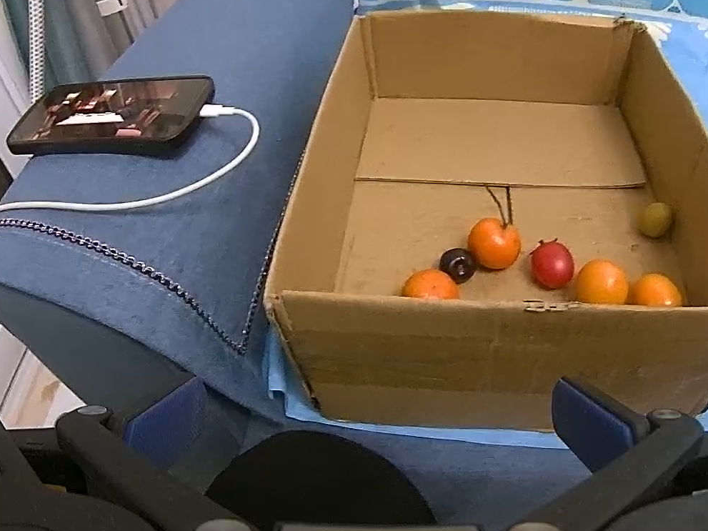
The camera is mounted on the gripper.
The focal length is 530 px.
(1) Given the dark cherry, is the cardboard box seen at (438, 106) down or up from it in the picture?
Options: down | up
Solution: up
(2) With respect to the phone, is the dark cherry on the right or the left as seen in the photo?
Options: right | left
Solution: right
(3) Horizontally in the image, is the phone on the left or the right of the cardboard box seen at (438, 106)?
Options: left | right
Solution: left
(4) To put the cardboard box seen at (438, 106) where the red fruit seen at (553, 264) is, should it go right or left in the photo?
Options: left | right
Solution: right
(5) Considering the gripper fingers open to 0.07m, is the red fruit seen at (553, 264) narrow enough to fit between them?
Options: Yes | No
Solution: Yes
